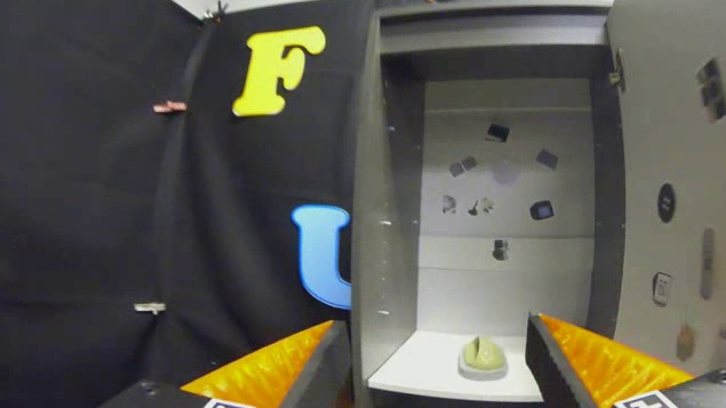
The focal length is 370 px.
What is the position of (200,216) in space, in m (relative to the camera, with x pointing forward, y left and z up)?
(1.061, 0.493, -0.053)

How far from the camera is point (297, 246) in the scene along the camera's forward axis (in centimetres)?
98.5

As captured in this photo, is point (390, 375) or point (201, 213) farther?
point (201, 213)

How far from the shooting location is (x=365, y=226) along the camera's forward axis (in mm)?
495

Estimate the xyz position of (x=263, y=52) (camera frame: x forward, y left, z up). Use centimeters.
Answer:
(107.7, 33.8, 53.5)

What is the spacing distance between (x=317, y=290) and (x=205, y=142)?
603mm

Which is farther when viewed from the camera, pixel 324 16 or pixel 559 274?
pixel 324 16

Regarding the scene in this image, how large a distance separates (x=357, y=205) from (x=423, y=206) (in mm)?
300

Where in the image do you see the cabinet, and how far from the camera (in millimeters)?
(384, 221), 562 millimeters

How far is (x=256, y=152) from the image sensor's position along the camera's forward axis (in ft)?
3.418

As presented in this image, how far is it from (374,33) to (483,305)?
60.7 cm

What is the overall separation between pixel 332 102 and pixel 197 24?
715 millimetres

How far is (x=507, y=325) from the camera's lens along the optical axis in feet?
2.237

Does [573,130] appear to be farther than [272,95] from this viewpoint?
No

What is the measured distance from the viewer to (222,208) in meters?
1.041

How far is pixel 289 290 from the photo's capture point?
982 millimetres

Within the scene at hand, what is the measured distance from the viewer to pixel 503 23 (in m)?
0.433

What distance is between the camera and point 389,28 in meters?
0.503
